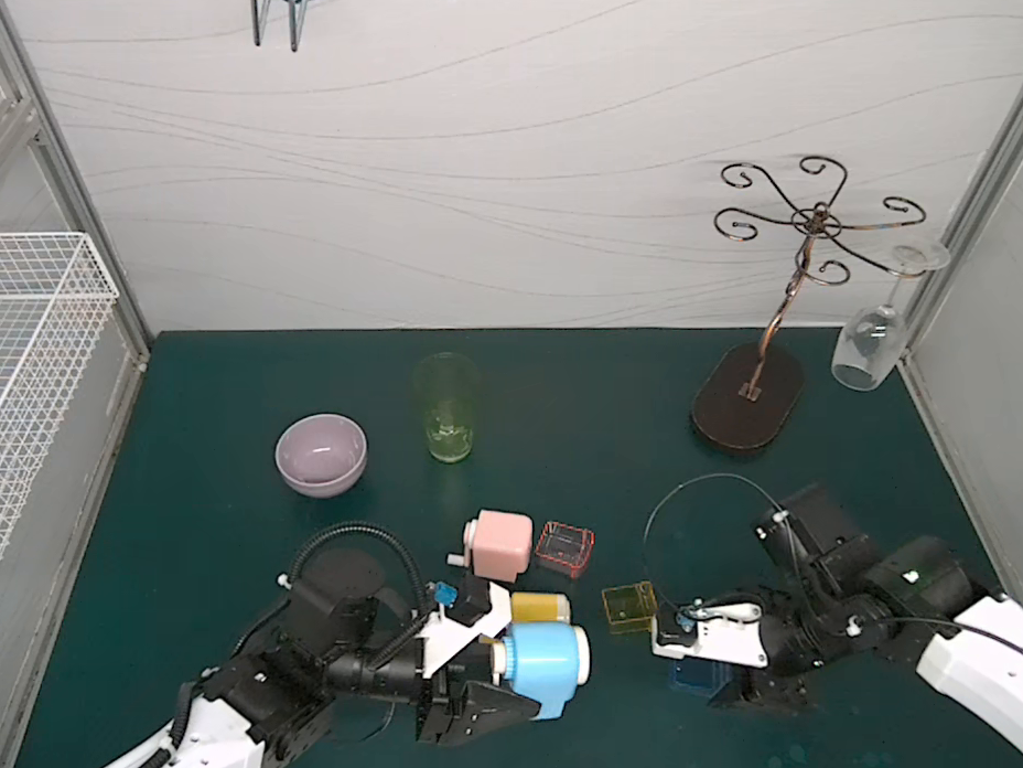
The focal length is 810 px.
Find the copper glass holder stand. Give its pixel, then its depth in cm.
(753, 392), 114.4 cm
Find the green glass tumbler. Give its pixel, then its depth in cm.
(445, 380), 100.9 cm
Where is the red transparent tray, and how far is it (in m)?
(568, 554), 0.995 m
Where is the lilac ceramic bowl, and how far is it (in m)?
(323, 454), 1.047 m
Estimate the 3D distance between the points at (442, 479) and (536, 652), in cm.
47.8
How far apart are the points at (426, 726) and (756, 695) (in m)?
0.271
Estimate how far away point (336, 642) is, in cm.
63.0
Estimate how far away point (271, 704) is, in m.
0.594
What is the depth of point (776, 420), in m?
1.109
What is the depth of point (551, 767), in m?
0.846
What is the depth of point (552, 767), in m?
0.846
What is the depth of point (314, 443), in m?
1.038
